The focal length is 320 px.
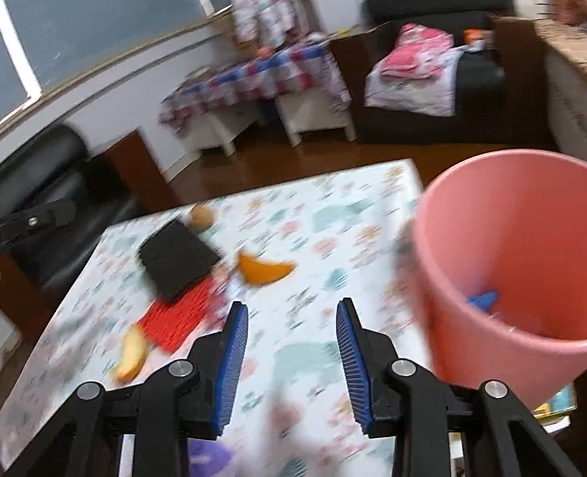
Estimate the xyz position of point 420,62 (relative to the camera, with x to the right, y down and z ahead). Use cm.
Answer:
(48.9, -66.7, 100.3)

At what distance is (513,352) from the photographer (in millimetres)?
139

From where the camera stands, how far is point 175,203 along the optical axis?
1300mm

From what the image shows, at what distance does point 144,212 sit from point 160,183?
139 millimetres

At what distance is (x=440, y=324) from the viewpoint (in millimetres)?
194

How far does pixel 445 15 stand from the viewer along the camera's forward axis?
1152 mm

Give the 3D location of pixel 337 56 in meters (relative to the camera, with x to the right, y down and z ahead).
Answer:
(0.193, -0.785, 1.200)

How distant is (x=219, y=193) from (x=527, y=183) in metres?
1.549

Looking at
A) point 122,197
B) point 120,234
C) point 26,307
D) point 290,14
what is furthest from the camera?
point 290,14

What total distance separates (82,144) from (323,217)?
1.562 m

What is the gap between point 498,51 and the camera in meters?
0.827

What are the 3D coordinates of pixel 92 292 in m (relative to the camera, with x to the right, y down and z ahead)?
(-0.297, 0.082, 0.396)

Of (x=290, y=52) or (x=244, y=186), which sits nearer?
(x=290, y=52)

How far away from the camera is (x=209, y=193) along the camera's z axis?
171.8cm

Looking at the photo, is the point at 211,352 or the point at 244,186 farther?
the point at 244,186

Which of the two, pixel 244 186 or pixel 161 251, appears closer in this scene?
pixel 161 251

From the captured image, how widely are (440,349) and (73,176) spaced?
5.410 ft

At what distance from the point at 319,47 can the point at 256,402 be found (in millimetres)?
1424

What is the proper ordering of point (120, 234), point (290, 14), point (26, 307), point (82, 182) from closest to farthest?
point (120, 234) → point (26, 307) → point (82, 182) → point (290, 14)

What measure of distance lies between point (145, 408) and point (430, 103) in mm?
1309

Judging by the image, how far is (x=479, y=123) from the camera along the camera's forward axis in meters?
1.061

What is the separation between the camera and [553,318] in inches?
11.02

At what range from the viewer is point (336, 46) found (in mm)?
1169
